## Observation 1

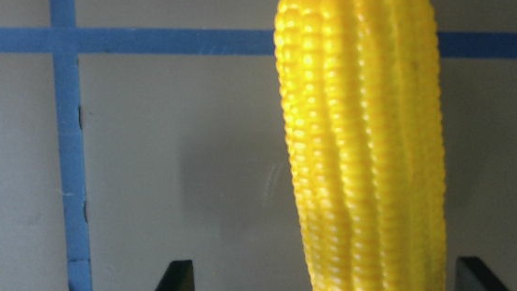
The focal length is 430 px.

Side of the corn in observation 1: right.
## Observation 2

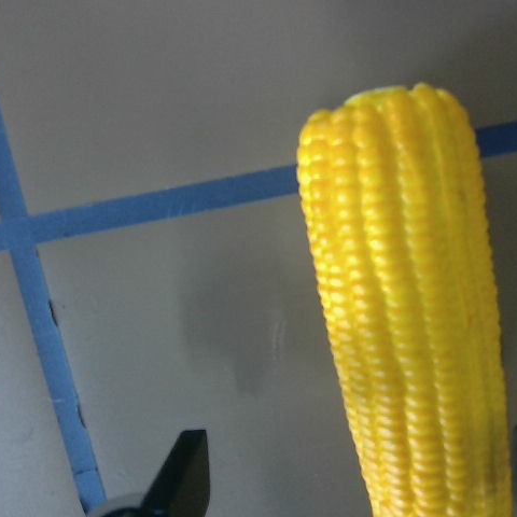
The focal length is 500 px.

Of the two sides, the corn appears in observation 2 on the right.
